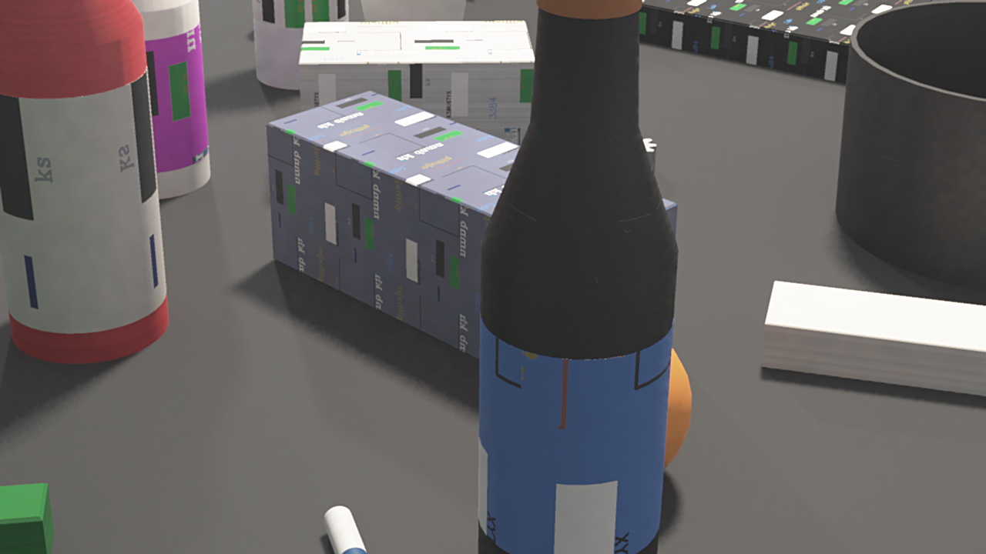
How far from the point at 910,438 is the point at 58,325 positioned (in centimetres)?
36.0

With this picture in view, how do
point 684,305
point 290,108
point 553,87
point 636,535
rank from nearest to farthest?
point 553,87
point 636,535
point 684,305
point 290,108

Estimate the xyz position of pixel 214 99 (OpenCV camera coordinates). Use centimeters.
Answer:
(-17.2, -10.9, 100.1)

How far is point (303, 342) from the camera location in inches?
28.48

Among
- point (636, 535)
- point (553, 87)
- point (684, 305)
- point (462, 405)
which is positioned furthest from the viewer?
point (684, 305)

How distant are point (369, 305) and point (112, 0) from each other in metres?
0.19

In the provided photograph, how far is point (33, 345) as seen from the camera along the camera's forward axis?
0.70m

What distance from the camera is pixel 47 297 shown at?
0.69 metres

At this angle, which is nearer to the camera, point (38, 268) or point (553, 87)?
point (553, 87)

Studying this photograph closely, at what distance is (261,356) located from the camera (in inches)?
28.02

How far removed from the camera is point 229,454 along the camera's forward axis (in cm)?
64.1

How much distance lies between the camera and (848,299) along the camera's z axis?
71.9 cm

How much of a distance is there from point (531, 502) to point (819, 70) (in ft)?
2.02

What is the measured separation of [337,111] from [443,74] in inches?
3.72

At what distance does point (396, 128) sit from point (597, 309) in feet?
1.03

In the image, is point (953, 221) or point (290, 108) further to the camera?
point (290, 108)

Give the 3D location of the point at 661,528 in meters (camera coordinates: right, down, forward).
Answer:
(0.062, 0.093, 0.599)

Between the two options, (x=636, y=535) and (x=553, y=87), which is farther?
(x=636, y=535)

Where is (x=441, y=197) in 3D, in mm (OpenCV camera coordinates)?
(-22, -34, 694)

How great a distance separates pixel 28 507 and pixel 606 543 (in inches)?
8.10

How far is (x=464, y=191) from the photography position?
0.70 m

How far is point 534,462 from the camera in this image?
19.53 inches

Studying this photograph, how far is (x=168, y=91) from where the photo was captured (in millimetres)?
841
